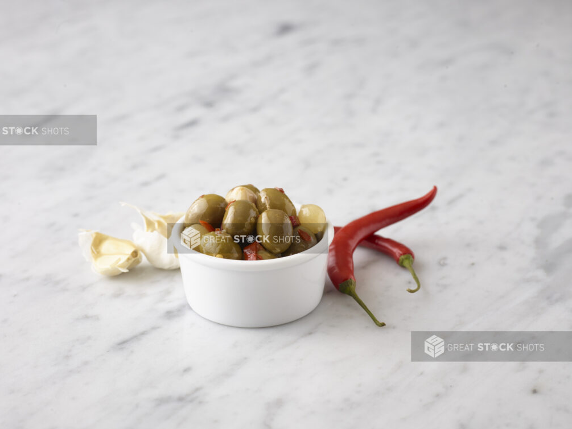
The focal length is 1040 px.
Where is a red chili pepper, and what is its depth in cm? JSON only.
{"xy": [357, 236], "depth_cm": 65.6}
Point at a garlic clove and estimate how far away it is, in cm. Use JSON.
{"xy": [156, 237], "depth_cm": 64.5}
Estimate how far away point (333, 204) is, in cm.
76.3
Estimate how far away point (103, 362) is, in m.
0.57
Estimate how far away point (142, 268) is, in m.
0.67
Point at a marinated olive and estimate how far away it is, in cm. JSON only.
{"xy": [274, 230], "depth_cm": 56.8}
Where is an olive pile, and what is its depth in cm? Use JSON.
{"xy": [253, 224], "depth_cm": 58.1}
